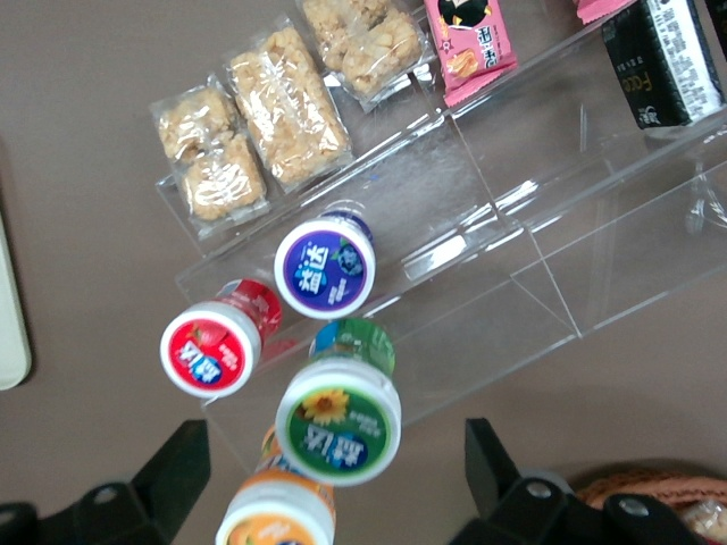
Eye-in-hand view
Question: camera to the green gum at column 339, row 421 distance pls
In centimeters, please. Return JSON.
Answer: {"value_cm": 18.7}

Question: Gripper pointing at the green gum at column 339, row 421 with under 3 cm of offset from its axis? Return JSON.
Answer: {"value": true}

